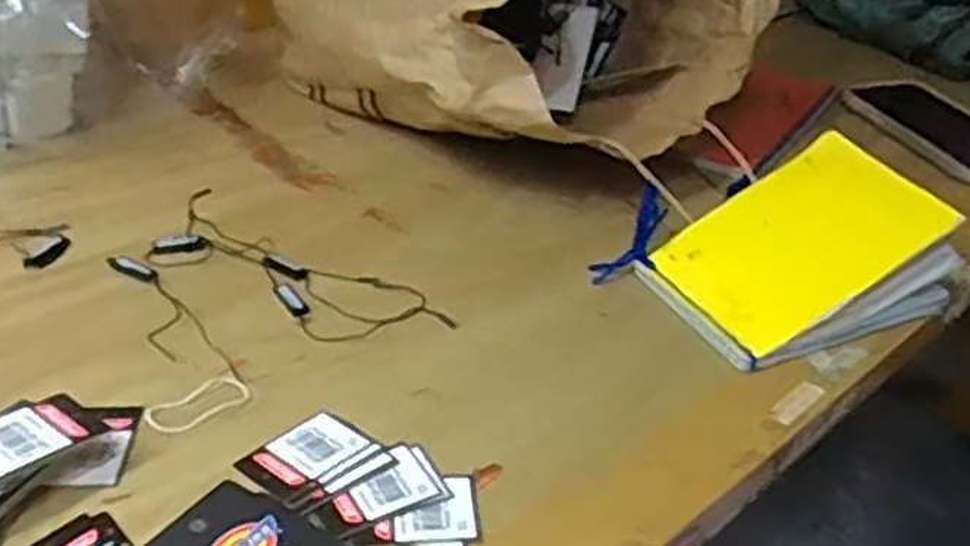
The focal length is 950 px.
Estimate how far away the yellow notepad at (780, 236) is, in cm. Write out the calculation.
Endpoints: (690, 325), (897, 171)
Physical size: about 14.3 cm
Size in pixels = sqrt((897 - 690)^2 + (325 - 171)^2) = 258 px
Distance = focal length * physical size / size in pixels = 950 * 14.3 / 258 = 52.7 cm
